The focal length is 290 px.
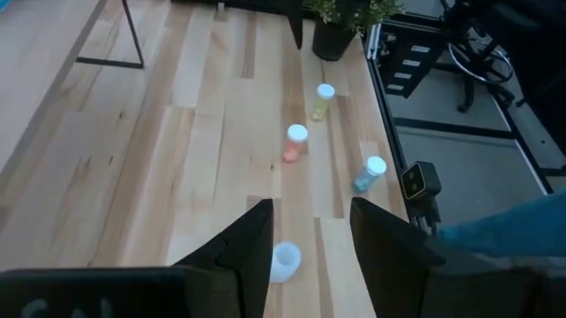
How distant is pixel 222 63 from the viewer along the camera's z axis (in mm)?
517

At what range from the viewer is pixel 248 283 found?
0.067 metres

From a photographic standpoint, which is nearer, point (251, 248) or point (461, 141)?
point (251, 248)

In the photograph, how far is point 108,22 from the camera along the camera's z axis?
20.37 inches

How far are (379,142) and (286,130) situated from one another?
6.35 inches

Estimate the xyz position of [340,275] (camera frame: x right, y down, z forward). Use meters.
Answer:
(0.068, 0.140, 0.353)

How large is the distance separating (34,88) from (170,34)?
1.120ft

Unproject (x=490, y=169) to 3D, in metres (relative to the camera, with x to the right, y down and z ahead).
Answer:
(1.192, 0.041, 1.652)

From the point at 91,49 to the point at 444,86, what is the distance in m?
2.123

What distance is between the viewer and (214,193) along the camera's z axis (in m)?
0.380

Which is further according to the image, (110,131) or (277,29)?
(277,29)

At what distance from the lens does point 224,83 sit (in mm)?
491

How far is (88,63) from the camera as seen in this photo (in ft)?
1.505

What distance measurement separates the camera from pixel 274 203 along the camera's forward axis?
388 millimetres

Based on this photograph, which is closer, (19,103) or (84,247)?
(19,103)

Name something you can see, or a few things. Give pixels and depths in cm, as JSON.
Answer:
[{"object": "white bottle", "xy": [283, 260], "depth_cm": 29.1}]

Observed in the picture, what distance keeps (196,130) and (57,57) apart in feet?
0.624

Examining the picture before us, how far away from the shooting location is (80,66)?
0.453 metres
